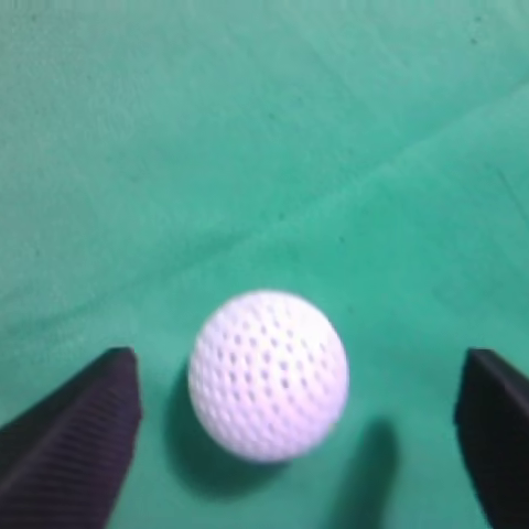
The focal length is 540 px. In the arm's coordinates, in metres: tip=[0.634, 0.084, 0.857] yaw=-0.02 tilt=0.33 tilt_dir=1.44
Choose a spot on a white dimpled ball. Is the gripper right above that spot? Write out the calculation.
White dimpled ball: pixel (267, 371)
Going straight down, the gripper lands at: (302, 384)
Offset right in the image ≈ -0.008 m
Offset up in the image ≈ 0.003 m
Image right, in the arm's axes = (cos(yaw), sin(yaw)) = (cos(-0.02), sin(-0.02)) = (1.000, -0.020)
Image up, in the arm's axes = (-sin(yaw), cos(yaw)) = (0.020, 1.000)
Move = offset right × image right + offset up × image up = -0.008 × (1.000, -0.020) + 0.003 × (0.020, 1.000) = (-0.008, 0.003) m
Goal = tip + move = (0.634, 0.084) + (-0.008, 0.003) = (0.626, 0.087) m
Length of the move = √((-0.008)² + 0.003²) = 0.009 m
Lined up (within 0.02 m)? 0.009 < 0.02, so yes
